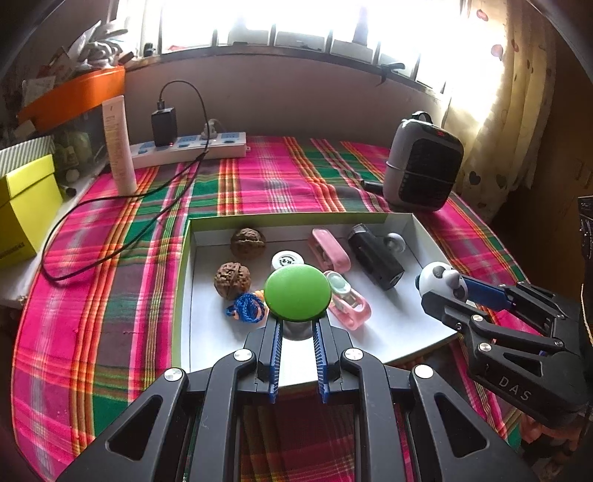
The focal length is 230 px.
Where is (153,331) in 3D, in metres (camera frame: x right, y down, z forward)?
(-0.113, 0.062, 0.147)

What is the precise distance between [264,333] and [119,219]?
0.851 ft

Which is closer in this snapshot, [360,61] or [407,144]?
[407,144]

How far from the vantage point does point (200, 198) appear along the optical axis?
0.27m

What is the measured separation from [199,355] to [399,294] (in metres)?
0.18

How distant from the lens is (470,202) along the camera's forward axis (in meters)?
0.64

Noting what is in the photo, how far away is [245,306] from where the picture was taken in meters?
0.15

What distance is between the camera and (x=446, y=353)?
0.16 meters

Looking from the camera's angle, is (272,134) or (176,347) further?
(272,134)

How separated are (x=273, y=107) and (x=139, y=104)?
343mm

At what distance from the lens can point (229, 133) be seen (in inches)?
15.16

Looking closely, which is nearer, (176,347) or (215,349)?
(176,347)

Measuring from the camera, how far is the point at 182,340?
13.1 centimetres

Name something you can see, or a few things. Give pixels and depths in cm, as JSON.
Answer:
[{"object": "shallow white cardboard tray", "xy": [426, 237], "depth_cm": 22.2}, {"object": "green-capped mushroom toy", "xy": [297, 294], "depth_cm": 11.0}]

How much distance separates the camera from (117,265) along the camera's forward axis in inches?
7.15

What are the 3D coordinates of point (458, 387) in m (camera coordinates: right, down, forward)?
(0.144, 0.121, 0.138)

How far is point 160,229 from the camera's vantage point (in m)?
0.22

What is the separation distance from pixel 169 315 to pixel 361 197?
0.928 feet
